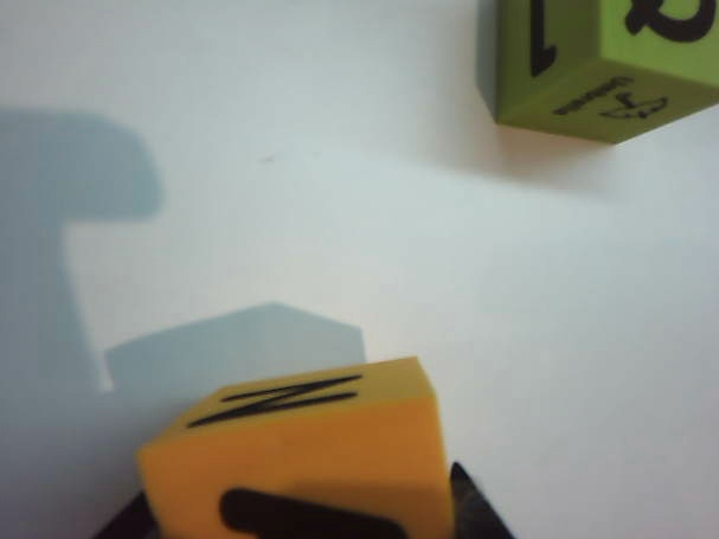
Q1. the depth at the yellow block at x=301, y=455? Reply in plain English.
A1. The yellow block at x=301, y=455 appears at a camera distance of 8.6 cm.

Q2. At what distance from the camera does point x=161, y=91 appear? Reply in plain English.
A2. Point x=161, y=91 is at a depth of 15.2 cm.

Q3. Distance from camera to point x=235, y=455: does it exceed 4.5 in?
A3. Nope.

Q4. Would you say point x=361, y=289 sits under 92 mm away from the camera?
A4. Nope.

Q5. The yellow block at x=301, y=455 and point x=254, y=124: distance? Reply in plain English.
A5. Point x=254, y=124 lies at a distance from the yellow block at x=301, y=455 of about 10.5 cm.

